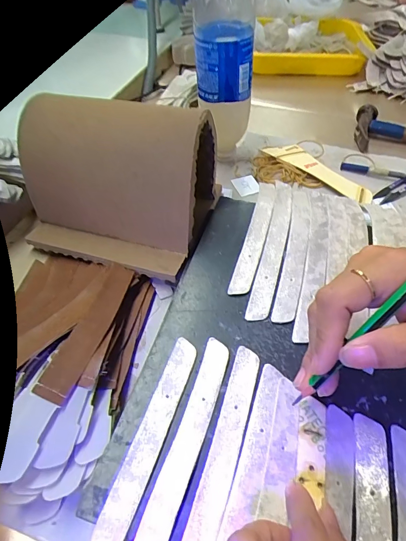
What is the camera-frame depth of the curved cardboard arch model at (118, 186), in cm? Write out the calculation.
Opposite edges: (26, 189), (219, 189)
Physical size across the line of sight ≈ 19.7 cm
Size in pixels = 219 - 26 = 193 px
Focal length ≈ 350 px
Depth = focal length × physical size / size in pixels = 350 × 19.7 / 193 = 35.7 cm
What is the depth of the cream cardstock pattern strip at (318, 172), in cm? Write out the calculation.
Opposite edges: (267, 147), (370, 203)
Physical size across the line of sight ≈ 15.8 cm
Size in pixels = √((370 - 267)² + (203 - 147)²) = 117 px
Depth = focal length × physical size / size in pixels = 350 × 15.8 / 117 = 47.3 cm
